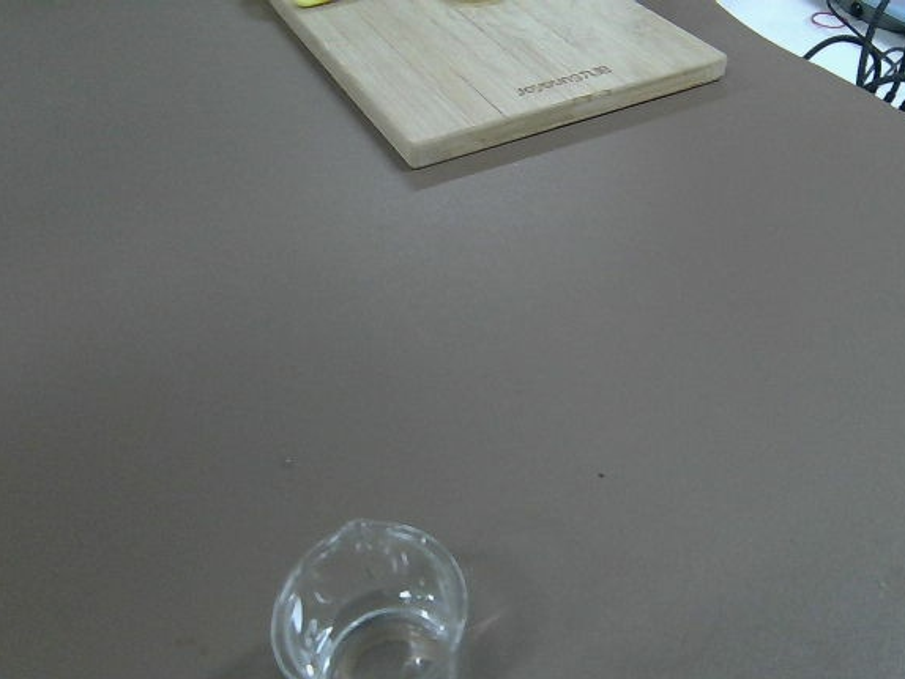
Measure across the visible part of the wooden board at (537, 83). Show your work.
Physical span ≈ 24.8 cm
Edge pixels: (338, 83), (705, 83)
Apparent span = 705 − 338 = 367 px
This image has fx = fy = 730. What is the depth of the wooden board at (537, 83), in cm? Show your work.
Distance = focal length × physical span / apparent span = 730 × 24.8 / 367 = 49.3 cm
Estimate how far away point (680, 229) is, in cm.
39.5
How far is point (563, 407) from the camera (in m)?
0.31
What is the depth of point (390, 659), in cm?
24.0
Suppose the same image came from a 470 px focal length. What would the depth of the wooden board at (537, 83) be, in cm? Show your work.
Distance = focal length × physical span / apparent span = 470 × 24.8 / 367 = 31.8 cm
